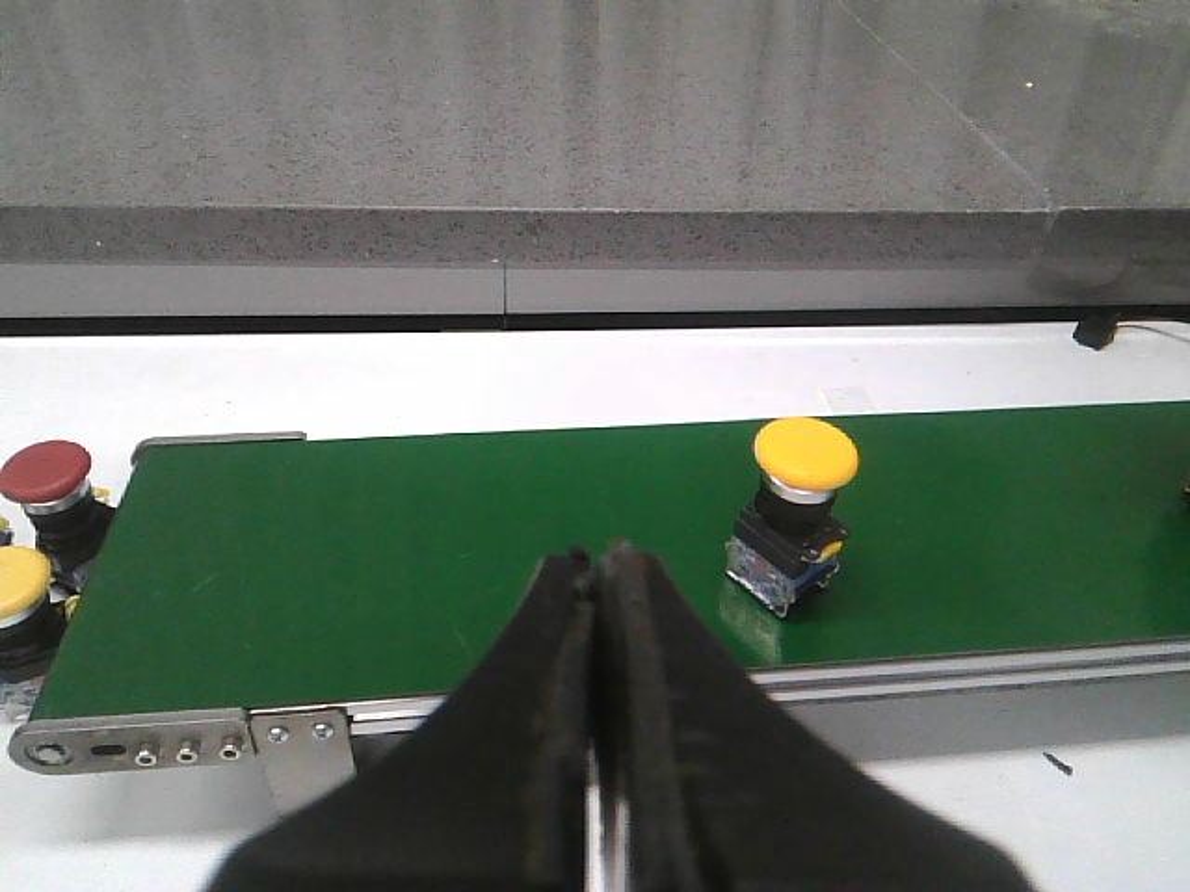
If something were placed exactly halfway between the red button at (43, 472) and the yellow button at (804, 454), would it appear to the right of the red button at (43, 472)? yes
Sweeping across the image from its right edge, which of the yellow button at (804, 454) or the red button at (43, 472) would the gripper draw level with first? the yellow button
